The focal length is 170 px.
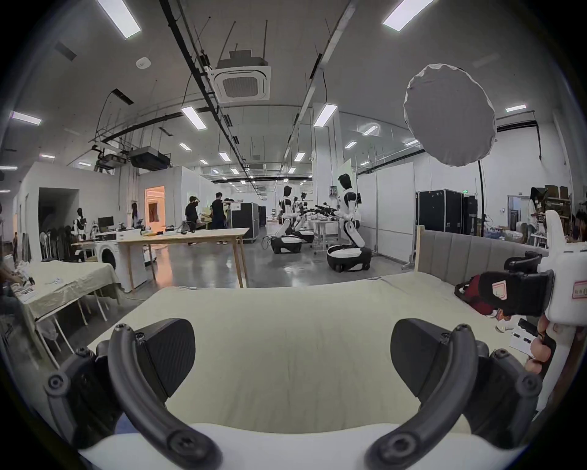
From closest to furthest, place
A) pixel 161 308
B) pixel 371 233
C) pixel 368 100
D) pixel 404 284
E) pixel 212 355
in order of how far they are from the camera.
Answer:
pixel 212 355
pixel 161 308
pixel 404 284
pixel 371 233
pixel 368 100

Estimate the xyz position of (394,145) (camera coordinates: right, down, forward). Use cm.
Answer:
(535.5, -477.6, 743.2)

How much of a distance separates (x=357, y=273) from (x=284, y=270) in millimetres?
1180

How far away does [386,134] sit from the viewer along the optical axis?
22.239 feet

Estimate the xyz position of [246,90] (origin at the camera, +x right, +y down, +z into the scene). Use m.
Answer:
(-0.853, -2.617, 2.328)

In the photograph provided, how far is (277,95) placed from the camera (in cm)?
453.3

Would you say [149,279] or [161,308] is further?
[149,279]

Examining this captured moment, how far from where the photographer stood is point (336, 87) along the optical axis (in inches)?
159.72

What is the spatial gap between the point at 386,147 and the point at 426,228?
21.041 feet

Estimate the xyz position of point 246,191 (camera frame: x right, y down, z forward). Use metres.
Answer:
(-2.160, -2.058, 7.662)

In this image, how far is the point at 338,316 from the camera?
746mm

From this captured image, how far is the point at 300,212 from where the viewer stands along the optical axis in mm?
3921

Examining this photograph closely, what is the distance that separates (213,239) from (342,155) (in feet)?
18.421

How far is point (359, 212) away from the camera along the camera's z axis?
13.010 feet

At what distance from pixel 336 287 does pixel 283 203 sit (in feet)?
9.618

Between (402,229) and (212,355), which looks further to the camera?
(402,229)

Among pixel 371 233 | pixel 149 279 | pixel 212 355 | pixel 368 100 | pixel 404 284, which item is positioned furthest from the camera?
pixel 368 100

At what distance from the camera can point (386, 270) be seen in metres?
2.487

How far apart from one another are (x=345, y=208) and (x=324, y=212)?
37.3 centimetres

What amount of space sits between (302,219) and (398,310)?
4550 millimetres

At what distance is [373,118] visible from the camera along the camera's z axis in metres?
5.763

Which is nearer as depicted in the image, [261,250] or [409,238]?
[409,238]

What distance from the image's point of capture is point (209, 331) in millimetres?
615
